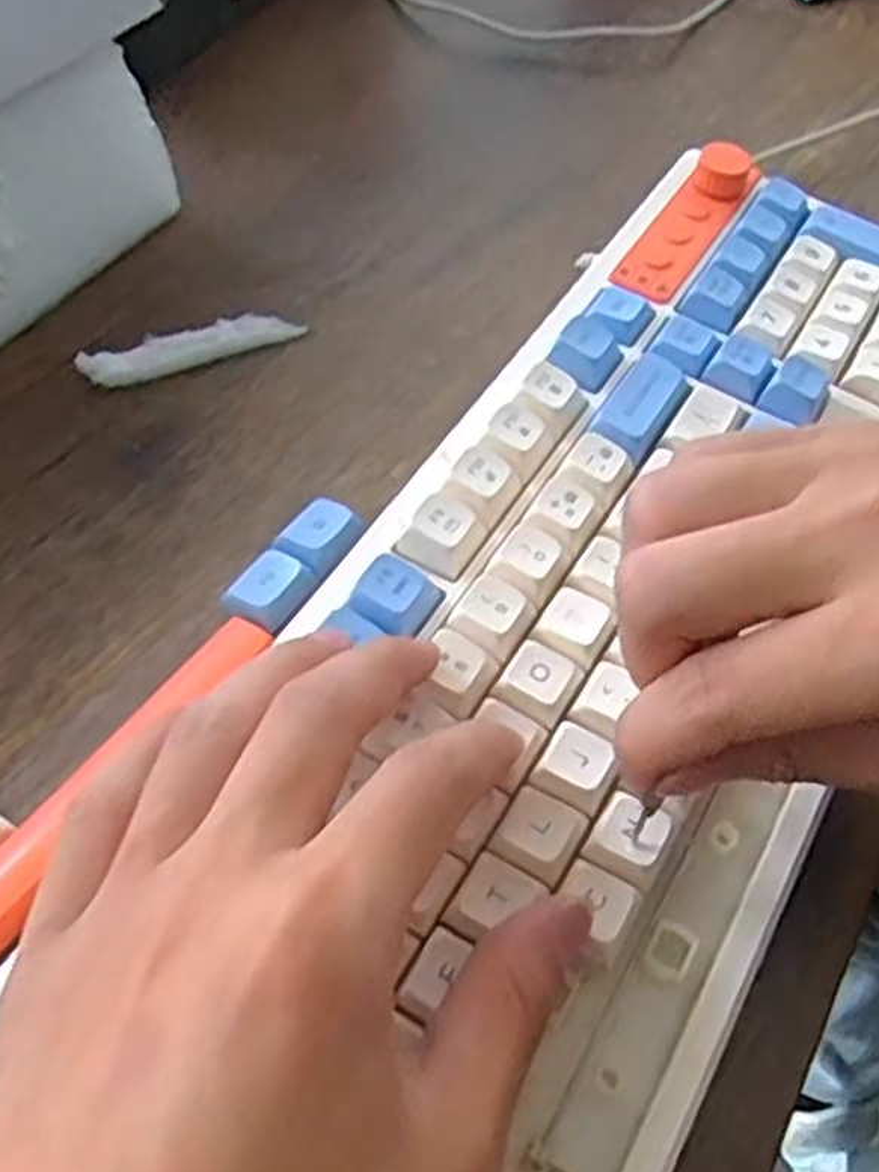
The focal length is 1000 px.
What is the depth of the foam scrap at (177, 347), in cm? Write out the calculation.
Edge pixels: (82, 376), (302, 325)
True span ≈ 7.6 cm
Span in pixels = √((302 - 82)² + (376 - 325)²) = 226 px
Depth = focal length × true span / span in pixels = 1000 × 7.6 / 226 = 33.6 cm
